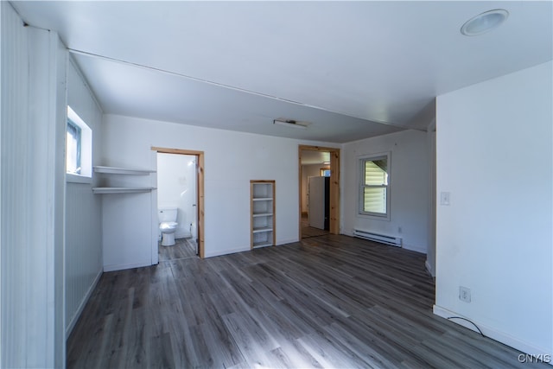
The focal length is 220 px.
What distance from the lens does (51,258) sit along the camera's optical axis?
52.6 inches

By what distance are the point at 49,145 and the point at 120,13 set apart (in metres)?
0.90

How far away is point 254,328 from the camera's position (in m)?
2.05

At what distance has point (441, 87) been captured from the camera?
2156 millimetres

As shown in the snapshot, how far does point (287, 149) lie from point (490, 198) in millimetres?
3680

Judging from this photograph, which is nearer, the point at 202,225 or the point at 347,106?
the point at 347,106

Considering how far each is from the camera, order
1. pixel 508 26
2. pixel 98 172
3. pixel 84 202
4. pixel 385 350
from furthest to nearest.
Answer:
pixel 98 172, pixel 84 202, pixel 385 350, pixel 508 26

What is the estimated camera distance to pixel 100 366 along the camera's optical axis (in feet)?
5.26

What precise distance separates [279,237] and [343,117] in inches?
113

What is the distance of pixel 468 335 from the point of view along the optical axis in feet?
6.46

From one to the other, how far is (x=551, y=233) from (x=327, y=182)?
5022mm

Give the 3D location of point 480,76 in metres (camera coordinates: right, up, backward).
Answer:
(1.77, 0.94, -1.92)

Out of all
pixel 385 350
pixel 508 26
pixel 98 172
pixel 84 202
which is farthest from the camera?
pixel 98 172

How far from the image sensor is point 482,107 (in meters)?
2.02

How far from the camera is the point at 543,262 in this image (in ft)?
5.59

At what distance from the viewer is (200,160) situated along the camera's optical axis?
412 centimetres

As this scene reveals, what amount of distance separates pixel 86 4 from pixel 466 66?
258 centimetres

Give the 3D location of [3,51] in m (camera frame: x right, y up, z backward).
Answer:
(-1.40, 0.68, -1.13)

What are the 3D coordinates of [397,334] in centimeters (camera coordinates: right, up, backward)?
(107, -133, -197)

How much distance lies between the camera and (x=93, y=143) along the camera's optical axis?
282 centimetres

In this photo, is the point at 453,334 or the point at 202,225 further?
the point at 202,225

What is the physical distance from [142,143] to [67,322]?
2.56 meters

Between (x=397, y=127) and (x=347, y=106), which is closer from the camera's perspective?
(x=347, y=106)
